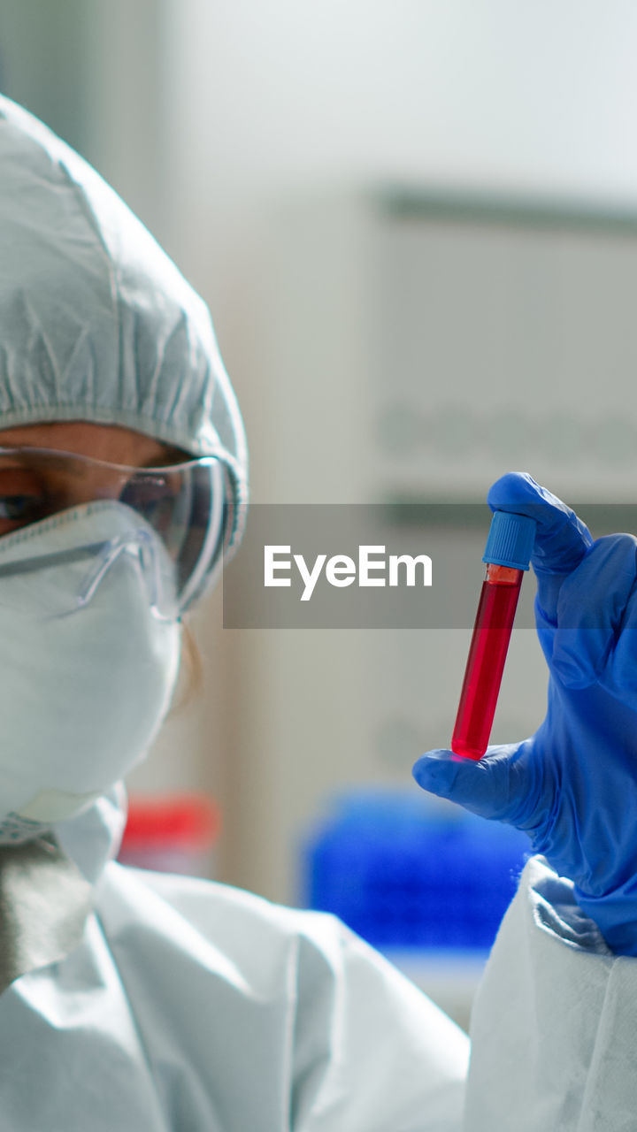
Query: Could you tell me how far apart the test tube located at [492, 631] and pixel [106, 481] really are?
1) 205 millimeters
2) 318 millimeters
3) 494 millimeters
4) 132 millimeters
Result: 1
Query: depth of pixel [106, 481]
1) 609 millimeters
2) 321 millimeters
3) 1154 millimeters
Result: 1
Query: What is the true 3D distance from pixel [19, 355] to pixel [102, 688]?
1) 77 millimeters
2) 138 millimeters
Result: 2
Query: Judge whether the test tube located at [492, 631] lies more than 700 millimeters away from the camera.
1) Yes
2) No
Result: 2
